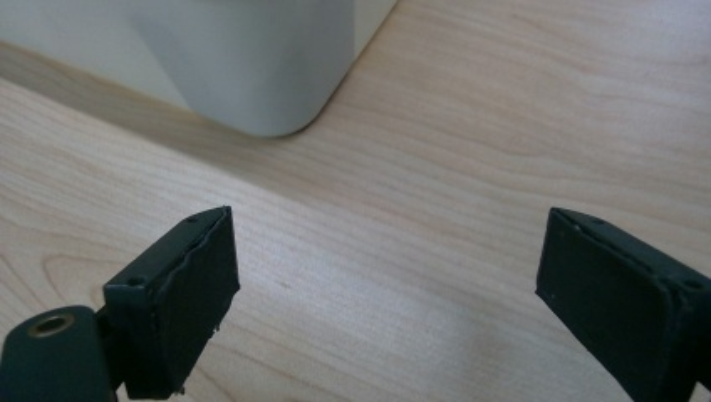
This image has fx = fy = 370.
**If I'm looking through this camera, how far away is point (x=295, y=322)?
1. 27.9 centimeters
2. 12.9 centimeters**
2

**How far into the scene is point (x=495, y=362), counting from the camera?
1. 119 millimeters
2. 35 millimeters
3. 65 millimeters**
1

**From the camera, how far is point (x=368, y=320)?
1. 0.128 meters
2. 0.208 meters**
1

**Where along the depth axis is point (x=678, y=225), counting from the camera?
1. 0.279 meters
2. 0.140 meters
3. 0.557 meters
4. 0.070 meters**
2

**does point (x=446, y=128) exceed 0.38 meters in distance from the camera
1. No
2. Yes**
1

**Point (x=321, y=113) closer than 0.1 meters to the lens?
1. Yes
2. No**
2

